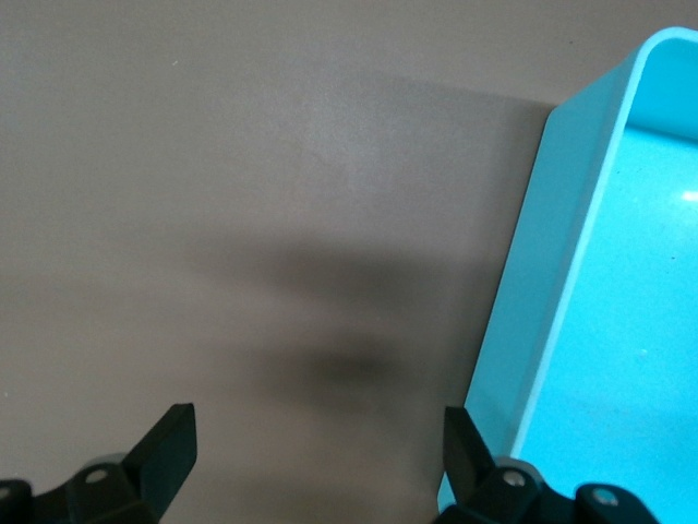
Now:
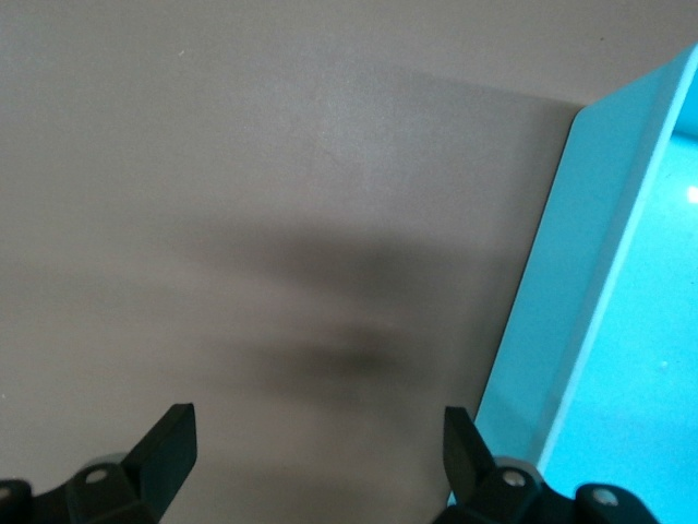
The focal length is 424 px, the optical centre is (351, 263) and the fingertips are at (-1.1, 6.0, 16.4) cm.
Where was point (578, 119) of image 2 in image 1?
[550, 118]
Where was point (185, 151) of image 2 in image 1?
[180, 155]
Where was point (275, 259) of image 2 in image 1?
[268, 260]
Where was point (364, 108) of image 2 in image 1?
[348, 112]
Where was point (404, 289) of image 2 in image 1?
[391, 288]
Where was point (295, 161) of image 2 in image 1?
[283, 162]
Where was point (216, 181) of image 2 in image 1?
[209, 184]
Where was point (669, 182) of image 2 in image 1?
[641, 176]
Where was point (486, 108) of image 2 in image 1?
[464, 109]
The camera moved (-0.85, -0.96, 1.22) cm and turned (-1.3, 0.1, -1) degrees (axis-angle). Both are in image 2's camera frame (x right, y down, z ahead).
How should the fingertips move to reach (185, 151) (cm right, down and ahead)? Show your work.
Match in image 1: (180, 155)
Lens distortion: small
With the camera's turn undone = (180, 155) rotated by (1.3, -0.1, 1) degrees = (180, 142)
Disparity in y = 142 − 151 = -9 px, too small to triangulate
Estimated depth ≈ 26.6 cm
Right of the camera = (x − centre x) × depth ÷ focal length = (185 − 351) × 26.6 ÷ 424 = -10.4 cm
Down from the camera = (y − centre y) × depth ÷ focal length = (151 − 263) × 26.6 ÷ 424 = -7.0 cm
From the fingertips = (right, down, depth) − fingertips = (-10.4, -7.0, 26.6) − (-1.1, 6.0, 16.4) = (-9.3, -13.0, 10.2) cm
Between the fingers? no
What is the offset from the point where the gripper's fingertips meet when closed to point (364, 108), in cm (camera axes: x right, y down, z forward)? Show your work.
Match in image 1: (348, 112)
Lens distortion: small
With the camera's turn undone = (348, 112) rotated by (1.3, -0.1, 1) degrees = (350, 101)
Disparity in x = 350 − 364 = -14 px
Pixels from centre = 350 − 351 = -1 px
Depth = (focal length × move right − pixels from centre × move ahead) ÷ disparity = (424 × (-0.85) − (-1) × 1.22) ÷ (-14) = (-360.4 − (-1.22)) ÷ (-14) = -359.18 ÷ (-14) = 25.7 cm
Right of the camera = (x − centre x) × depth ÷ focal length = (364 − 351) × 25.7 ÷ 424 = 0.8 cm
Down from the camera = (y − centre y) × depth ÷ focal length = (108 − 263) × 25.7 ÷ 424 = -9.4 cm
From the fingertips = (right, down, depth) − fingertips = (0.8, -9.4, 25.7) − (-1.1, 6.0, 16.4) = (1.9, -15.4, 9.3) cm
Between the fingers? no
